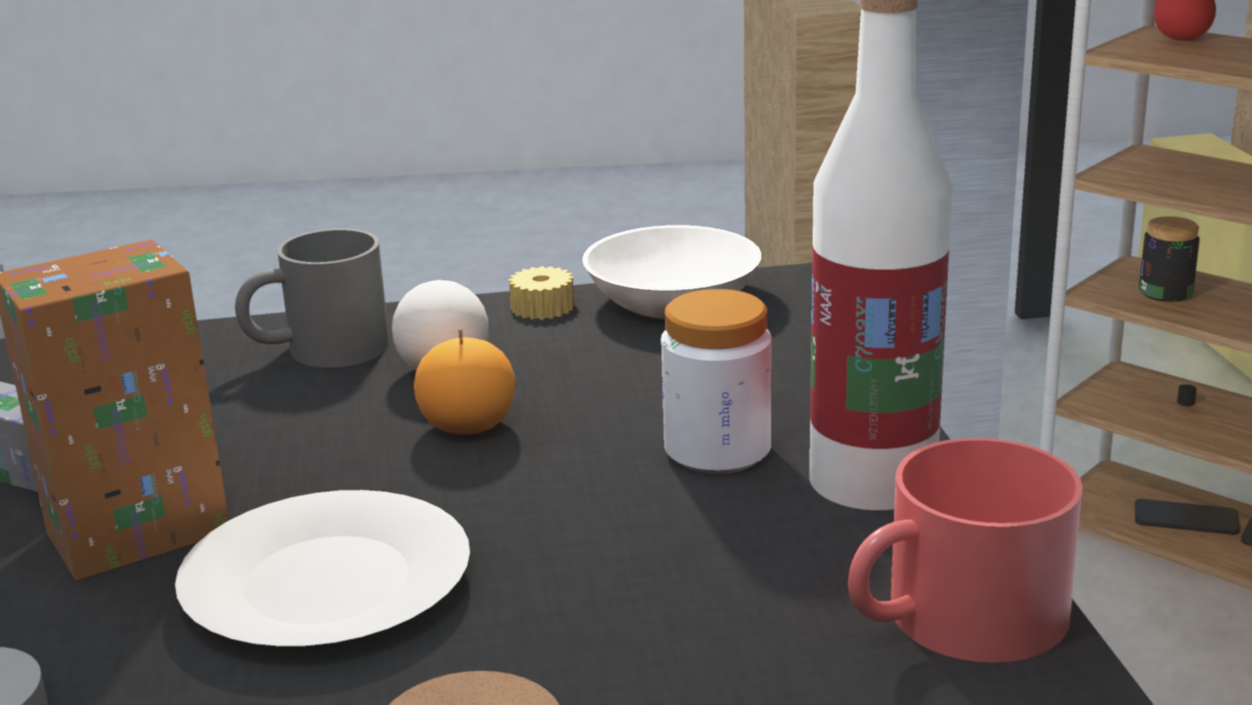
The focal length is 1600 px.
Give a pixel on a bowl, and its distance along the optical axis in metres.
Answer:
[669,265], 1.259 metres

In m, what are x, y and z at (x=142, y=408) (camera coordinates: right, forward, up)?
(-0.264, 0.874, -0.031)

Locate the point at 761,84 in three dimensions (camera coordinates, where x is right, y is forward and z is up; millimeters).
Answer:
(288, 3389, 568)

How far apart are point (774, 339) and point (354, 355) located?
30.1cm

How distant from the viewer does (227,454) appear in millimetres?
1021

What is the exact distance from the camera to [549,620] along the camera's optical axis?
0.84 m

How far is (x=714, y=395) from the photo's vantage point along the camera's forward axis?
37.23 inches

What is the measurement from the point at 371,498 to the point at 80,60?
11.577ft

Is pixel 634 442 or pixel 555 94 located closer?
pixel 634 442

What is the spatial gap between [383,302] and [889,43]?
0.46 meters

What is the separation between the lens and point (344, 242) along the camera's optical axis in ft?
3.84

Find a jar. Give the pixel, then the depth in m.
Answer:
(716, 380), 0.941 m

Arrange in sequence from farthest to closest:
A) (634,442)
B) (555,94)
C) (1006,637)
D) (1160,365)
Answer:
(555,94)
(1160,365)
(634,442)
(1006,637)

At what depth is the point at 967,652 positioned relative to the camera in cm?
78.9

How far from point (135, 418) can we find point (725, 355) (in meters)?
0.34

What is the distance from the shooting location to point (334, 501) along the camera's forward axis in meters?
0.93

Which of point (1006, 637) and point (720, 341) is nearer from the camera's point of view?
point (1006, 637)

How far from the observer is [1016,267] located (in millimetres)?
3530

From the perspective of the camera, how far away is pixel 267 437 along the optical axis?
104.0cm
